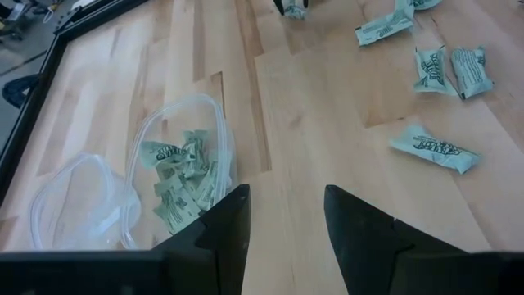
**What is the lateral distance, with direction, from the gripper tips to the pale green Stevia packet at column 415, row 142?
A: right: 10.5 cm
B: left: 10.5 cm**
A

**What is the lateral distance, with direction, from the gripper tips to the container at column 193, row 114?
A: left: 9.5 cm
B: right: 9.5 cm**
A

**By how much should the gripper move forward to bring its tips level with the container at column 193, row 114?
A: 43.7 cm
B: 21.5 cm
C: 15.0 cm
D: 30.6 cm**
B

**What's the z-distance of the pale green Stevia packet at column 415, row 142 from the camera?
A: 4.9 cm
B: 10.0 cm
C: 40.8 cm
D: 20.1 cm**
D

